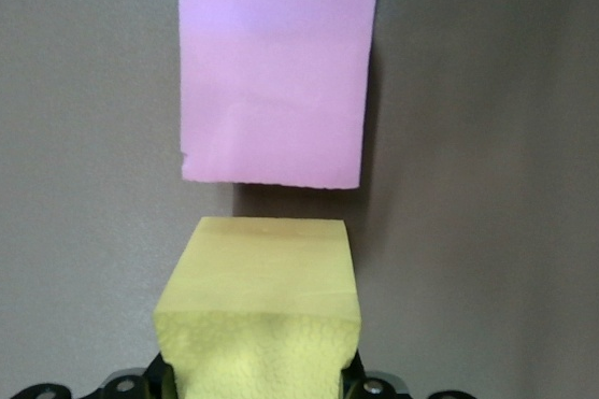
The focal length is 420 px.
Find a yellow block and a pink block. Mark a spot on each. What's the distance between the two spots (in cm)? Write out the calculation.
Yellow block: at (256, 315), depth ≈ 11.7 cm
Pink block: at (275, 50), depth ≈ 12.7 cm
Difference in the image plane ≈ 7.8 cm
Depth difference = 12.7 - 11.7 = 1.0 cm
Total distance = sqrt(difference in the image plane^2 + depth difference^2) = sqrt(7.8^2 + 1.0^2) = 7.9 cm
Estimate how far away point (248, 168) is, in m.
0.14
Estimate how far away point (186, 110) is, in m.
0.14
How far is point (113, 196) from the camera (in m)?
0.20
